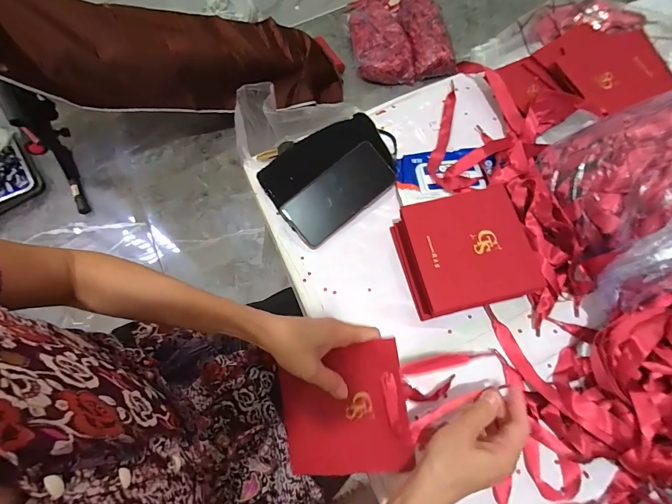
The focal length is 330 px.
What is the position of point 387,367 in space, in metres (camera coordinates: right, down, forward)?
(0.055, 0.123, 0.354)

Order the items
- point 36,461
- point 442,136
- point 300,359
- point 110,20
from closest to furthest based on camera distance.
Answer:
point 36,461 → point 300,359 → point 442,136 → point 110,20

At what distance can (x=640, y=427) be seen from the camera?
1.103 ft

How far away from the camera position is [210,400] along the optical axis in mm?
413

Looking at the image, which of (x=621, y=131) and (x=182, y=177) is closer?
(x=621, y=131)

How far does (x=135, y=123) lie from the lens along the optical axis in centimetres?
147.0

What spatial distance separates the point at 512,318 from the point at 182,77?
140.8 centimetres

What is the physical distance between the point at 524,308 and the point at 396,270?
17.4 cm

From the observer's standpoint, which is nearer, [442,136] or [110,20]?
[442,136]

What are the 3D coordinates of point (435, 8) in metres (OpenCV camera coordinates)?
(0.467, -1.140, 1.549)

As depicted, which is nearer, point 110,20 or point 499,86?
point 499,86

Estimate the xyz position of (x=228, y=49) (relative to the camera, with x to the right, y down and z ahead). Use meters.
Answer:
(-0.436, -0.818, 1.339)

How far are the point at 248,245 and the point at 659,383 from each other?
48.62 inches

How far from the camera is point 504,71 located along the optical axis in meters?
0.541

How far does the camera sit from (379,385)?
13.95 inches

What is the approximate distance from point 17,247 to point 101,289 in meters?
0.078

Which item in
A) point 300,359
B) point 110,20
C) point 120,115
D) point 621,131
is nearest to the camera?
point 300,359

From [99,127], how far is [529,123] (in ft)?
5.636

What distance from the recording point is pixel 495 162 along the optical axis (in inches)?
19.56

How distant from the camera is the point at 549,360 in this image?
41.8cm

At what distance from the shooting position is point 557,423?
381 millimetres

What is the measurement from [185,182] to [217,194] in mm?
185

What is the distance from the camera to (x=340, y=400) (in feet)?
1.212
